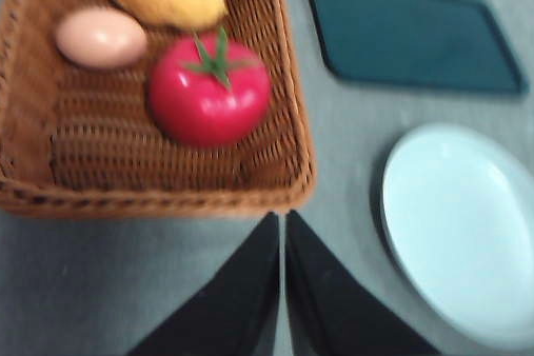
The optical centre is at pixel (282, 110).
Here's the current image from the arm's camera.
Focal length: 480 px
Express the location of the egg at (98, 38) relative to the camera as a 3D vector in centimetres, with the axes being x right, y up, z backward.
(-12.6, 4.9, -32.8)
